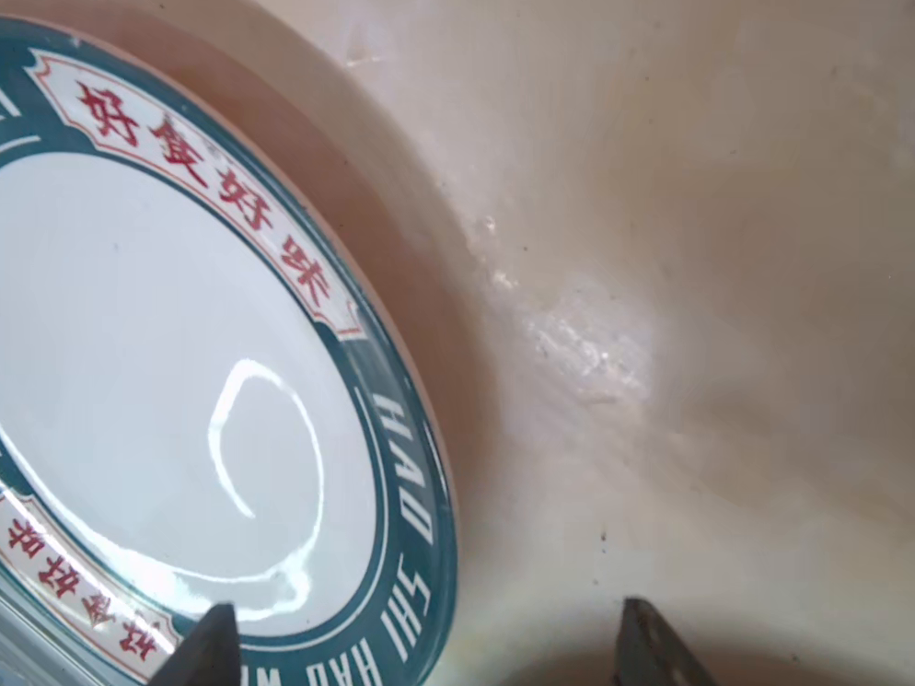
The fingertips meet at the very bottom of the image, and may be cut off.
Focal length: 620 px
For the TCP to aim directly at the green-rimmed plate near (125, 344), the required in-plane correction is 7.3 centimeters left and 1.0 centimeters up.
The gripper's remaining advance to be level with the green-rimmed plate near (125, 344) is 6.7 centimeters.
